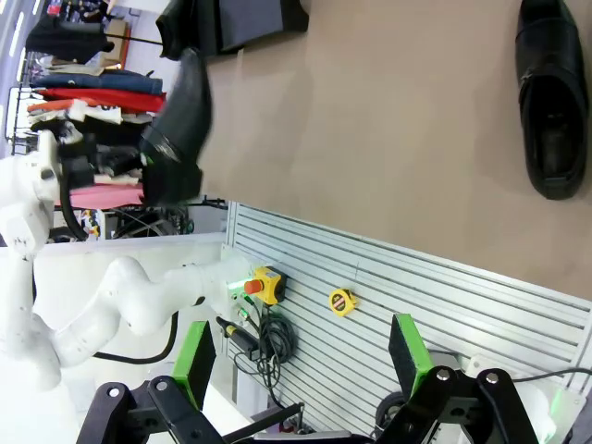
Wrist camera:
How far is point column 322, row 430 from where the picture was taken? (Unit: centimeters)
81 cm
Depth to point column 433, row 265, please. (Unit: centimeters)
58 cm
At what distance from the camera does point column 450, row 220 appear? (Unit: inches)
17 in
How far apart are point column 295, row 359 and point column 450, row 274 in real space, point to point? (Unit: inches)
20 in
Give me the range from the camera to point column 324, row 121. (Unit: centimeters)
57 cm
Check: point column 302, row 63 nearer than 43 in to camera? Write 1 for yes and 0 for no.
1
